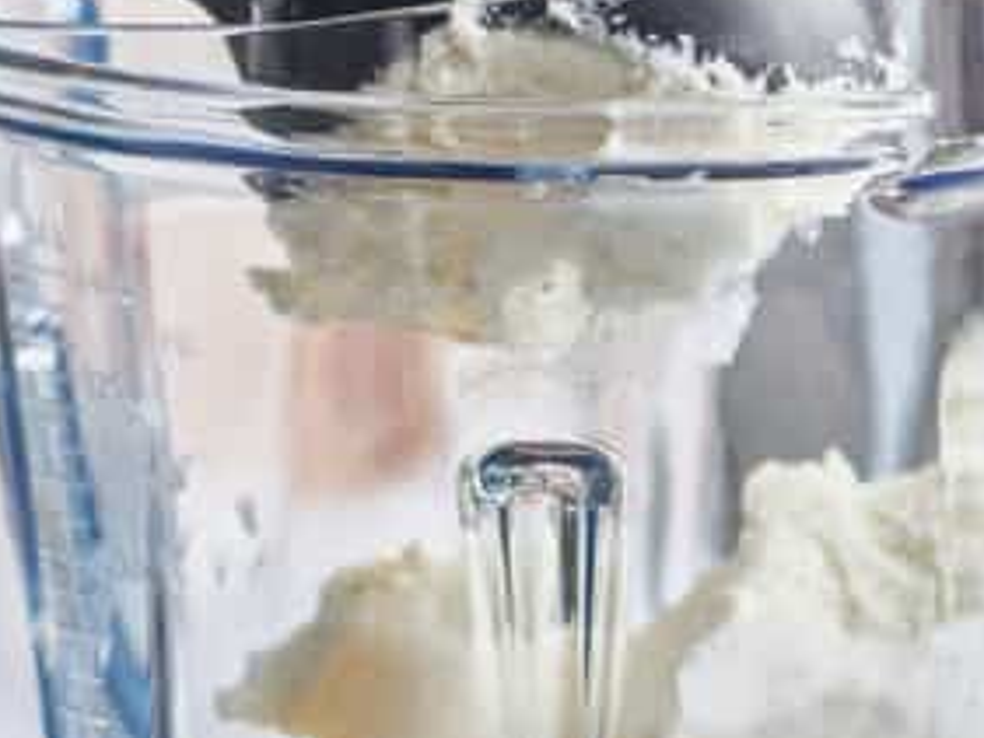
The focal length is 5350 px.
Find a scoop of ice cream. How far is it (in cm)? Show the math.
Location: (555, 222)
Opposite edges: (281, 236), (849, 117)
Apparent size = √((849 − 281)² + (236 − 117)²) = 580 px
Real size ≈ 6.4 cm
Depth = focal length × real size ÷ apparent size = 5350 × 6.4 ÷ 580 = 59.0 cm
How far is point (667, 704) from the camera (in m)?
0.610
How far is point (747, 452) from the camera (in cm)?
62.2
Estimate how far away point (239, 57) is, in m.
0.595
